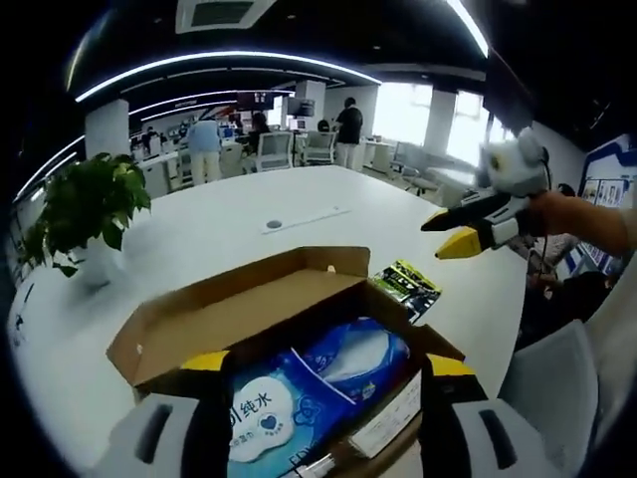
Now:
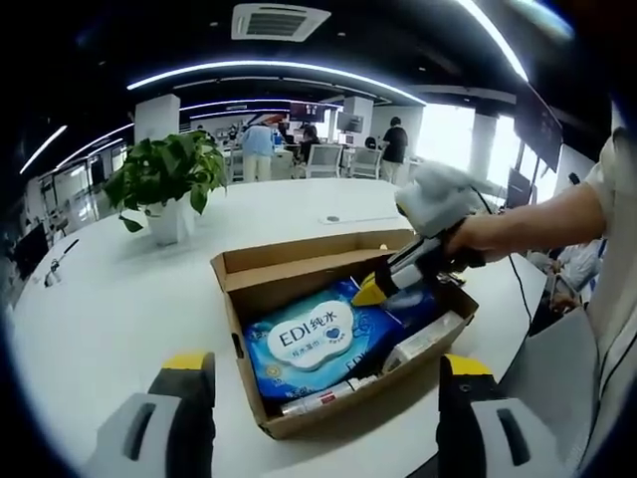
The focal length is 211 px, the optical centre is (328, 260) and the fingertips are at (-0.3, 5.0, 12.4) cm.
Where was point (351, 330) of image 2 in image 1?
[291, 417]
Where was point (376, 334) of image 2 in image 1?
[323, 422]
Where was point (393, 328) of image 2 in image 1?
[345, 411]
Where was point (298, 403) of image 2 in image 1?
out of view
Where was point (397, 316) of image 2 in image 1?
[350, 392]
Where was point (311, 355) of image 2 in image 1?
[246, 448]
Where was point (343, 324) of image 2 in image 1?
[280, 410]
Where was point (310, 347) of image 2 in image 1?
[243, 438]
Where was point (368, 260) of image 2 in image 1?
[303, 311]
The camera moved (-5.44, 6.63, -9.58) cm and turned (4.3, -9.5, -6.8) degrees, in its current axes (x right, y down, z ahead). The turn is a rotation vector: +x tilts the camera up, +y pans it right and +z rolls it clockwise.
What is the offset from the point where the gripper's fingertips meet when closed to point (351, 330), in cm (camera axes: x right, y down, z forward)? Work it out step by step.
In image 1: (291, 417)
Lens distortion: too large to triangulate
Depth by eye: about 23.9 cm
Right of the camera: about 2.8 cm
Down from the camera: about 8.3 cm
Offset = (right, down, depth) - fingertips = (2.8, 8.3, 23.9) - (-0.3, 5.0, 12.4) = (3.1, 3.3, 11.5) cm
Between the fingers? no
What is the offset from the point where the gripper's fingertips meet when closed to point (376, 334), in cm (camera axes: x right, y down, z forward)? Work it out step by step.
In image 1: (323, 422)
Lens distortion: too large to triangulate
Depth by eye: about 23.3 cm
Right of the camera: about 5.7 cm
Down from the camera: about 8.7 cm
Offset = (right, down, depth) - fingertips = (5.7, 8.7, 23.3) - (-0.3, 5.0, 12.4) = (6.0, 3.7, 10.9) cm
Between the fingers? no
